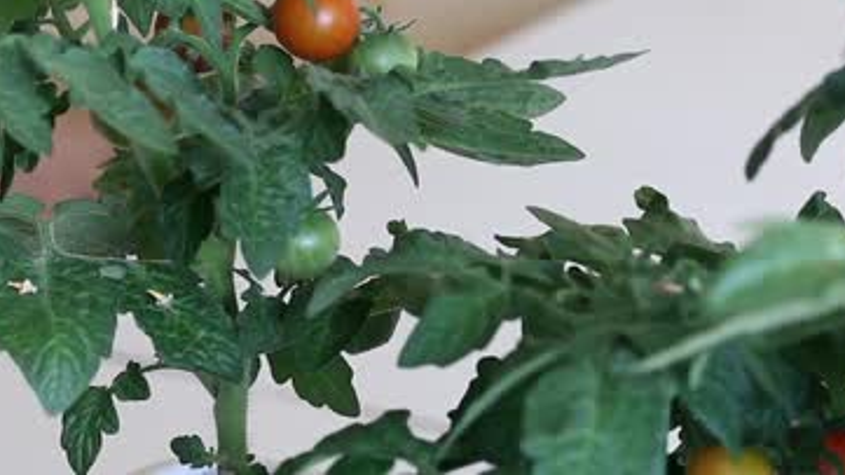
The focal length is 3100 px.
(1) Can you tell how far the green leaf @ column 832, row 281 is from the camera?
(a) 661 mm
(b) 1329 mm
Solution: (a)
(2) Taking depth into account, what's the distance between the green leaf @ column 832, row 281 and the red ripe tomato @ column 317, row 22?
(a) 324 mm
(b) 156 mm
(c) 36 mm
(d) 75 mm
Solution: (a)
